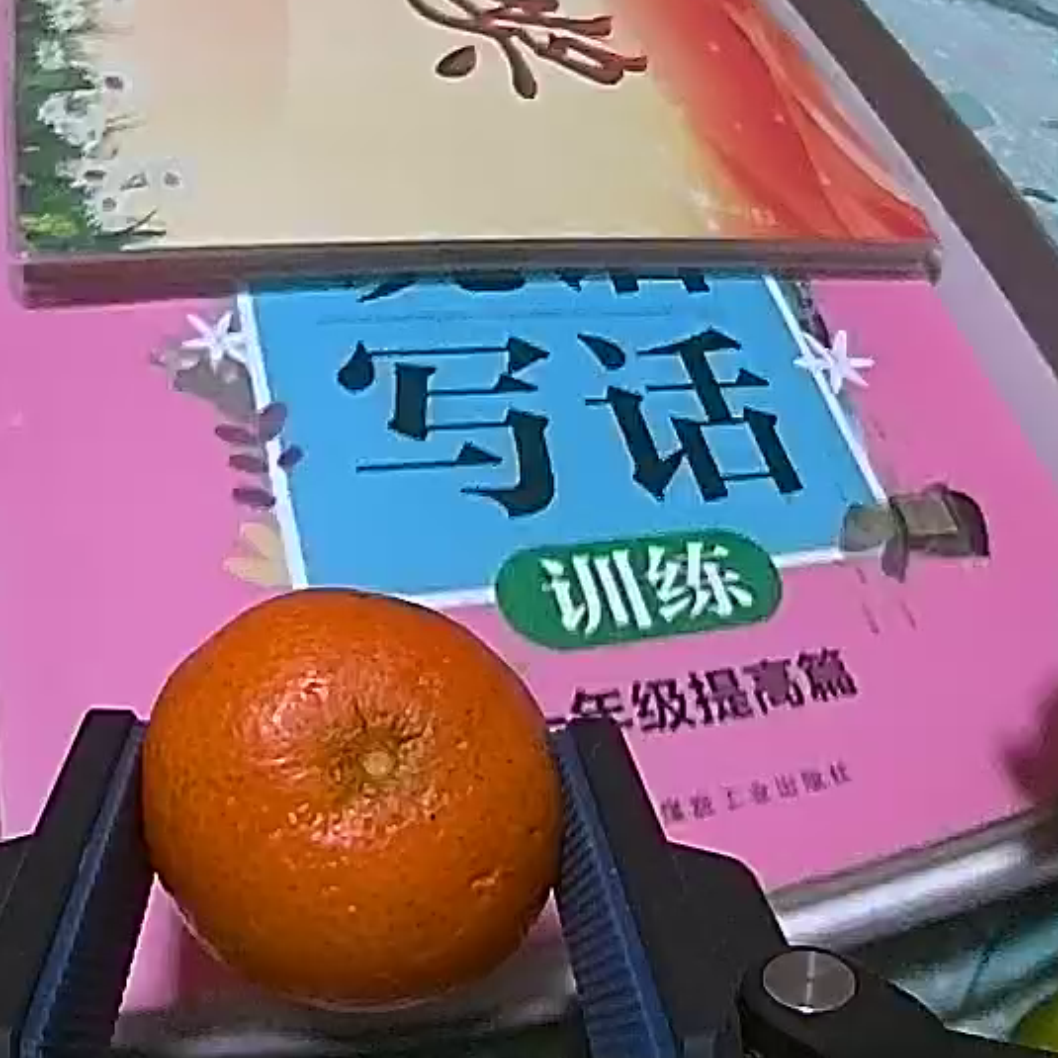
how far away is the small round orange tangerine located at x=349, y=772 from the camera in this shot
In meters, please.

From the lens, the small round orange tangerine located at x=349, y=772 is about 0.099 meters away.

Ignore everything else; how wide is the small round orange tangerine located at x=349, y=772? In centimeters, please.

The small round orange tangerine located at x=349, y=772 has a width of 3.6 centimeters.

